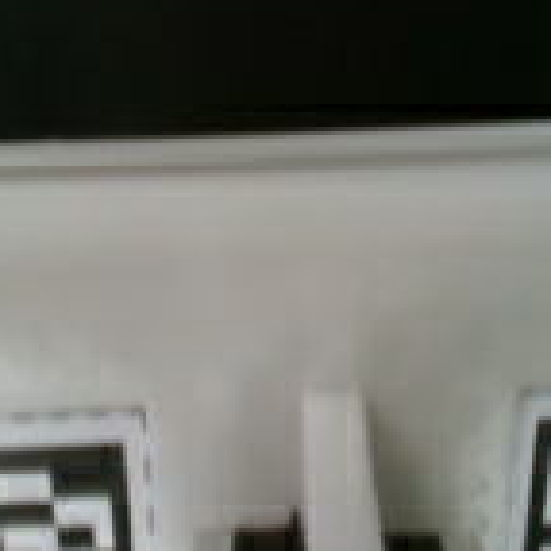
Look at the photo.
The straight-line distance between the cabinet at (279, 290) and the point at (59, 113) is 0.06 meters.
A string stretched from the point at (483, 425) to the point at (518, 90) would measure 0.04 meters.
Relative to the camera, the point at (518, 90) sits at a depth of 0.13 meters.
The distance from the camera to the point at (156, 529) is 0.11 meters.
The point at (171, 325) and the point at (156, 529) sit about 0.02 meters from each other.
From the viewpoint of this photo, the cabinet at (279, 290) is 0.10 meters away.
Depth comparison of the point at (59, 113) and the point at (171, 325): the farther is the point at (59, 113).
